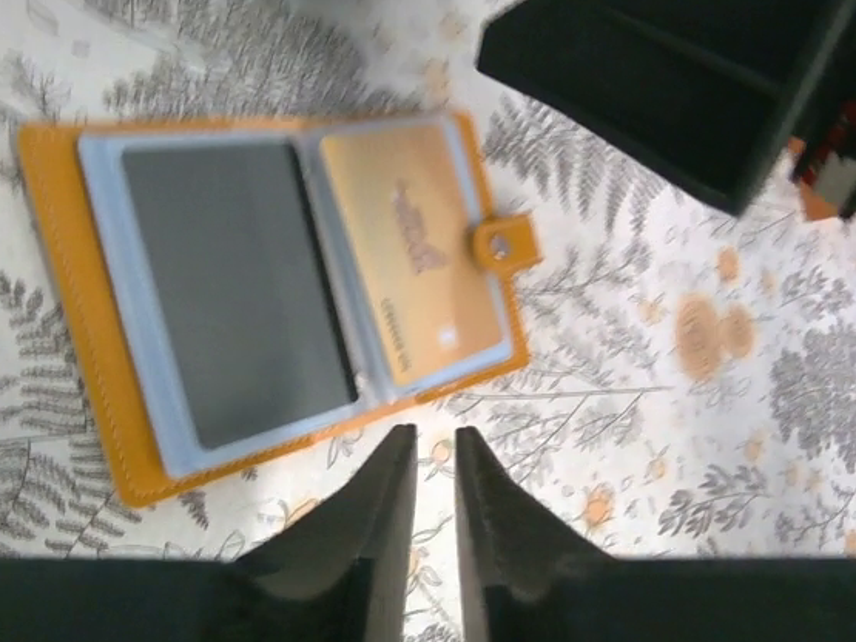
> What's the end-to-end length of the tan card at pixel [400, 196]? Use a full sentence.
Taking its longest dimension, the tan card at pixel [400, 196] measures about 85 millimeters.
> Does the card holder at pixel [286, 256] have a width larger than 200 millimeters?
nope
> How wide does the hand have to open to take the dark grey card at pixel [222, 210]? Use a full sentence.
The real-world width of the dark grey card at pixel [222, 210] is close to 50 millimeters.
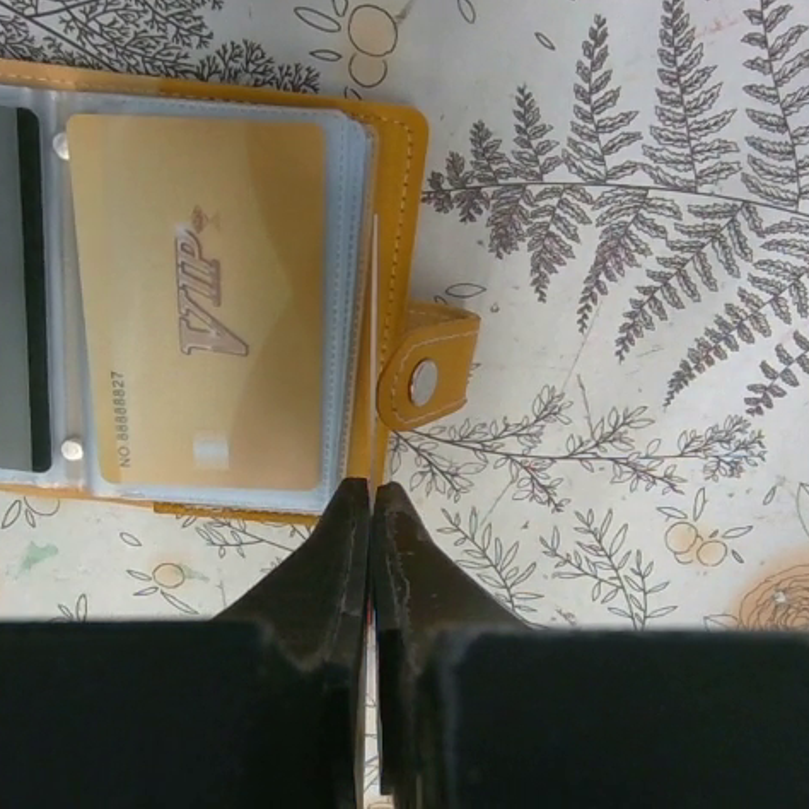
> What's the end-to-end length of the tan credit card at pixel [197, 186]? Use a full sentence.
Taking its longest dimension, the tan credit card at pixel [197, 186] measures about 84 millimeters.
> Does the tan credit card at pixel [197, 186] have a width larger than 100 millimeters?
nope
